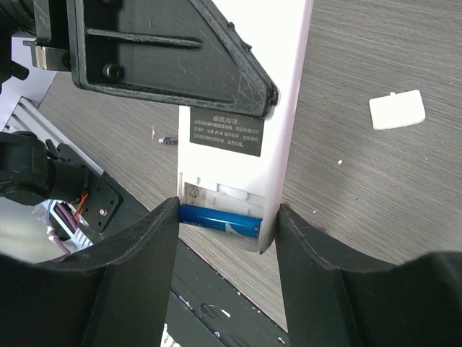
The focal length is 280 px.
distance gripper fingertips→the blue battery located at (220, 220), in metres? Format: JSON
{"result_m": 0.016}
